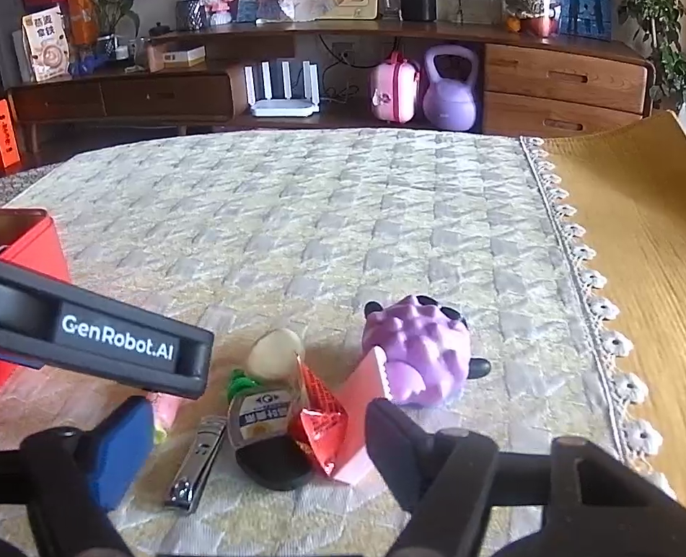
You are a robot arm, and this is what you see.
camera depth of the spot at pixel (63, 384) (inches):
10.1
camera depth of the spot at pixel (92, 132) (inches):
86.9
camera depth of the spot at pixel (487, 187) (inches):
18.0
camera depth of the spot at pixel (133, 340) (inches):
5.1
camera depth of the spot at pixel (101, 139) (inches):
84.3
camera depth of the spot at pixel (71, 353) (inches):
4.6
